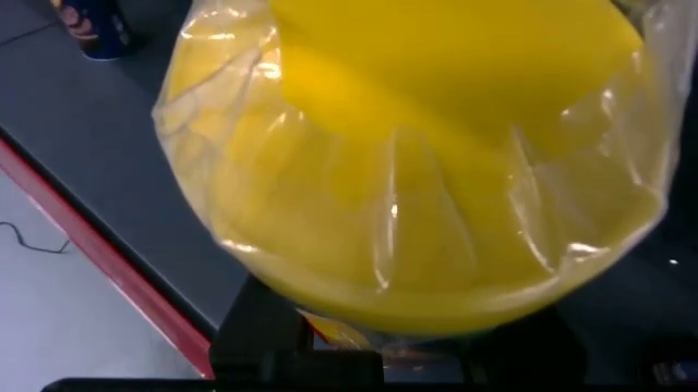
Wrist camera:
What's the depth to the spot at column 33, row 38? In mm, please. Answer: 469 mm
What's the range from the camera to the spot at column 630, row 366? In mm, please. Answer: 270 mm
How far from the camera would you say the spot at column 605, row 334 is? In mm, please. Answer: 283 mm
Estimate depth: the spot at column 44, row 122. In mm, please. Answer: 380 mm
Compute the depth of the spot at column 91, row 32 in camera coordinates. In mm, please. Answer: 412 mm
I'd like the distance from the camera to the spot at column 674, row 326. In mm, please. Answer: 290 mm
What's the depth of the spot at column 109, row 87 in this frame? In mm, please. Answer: 420 mm
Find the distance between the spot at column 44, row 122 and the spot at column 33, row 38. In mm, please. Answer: 180 mm
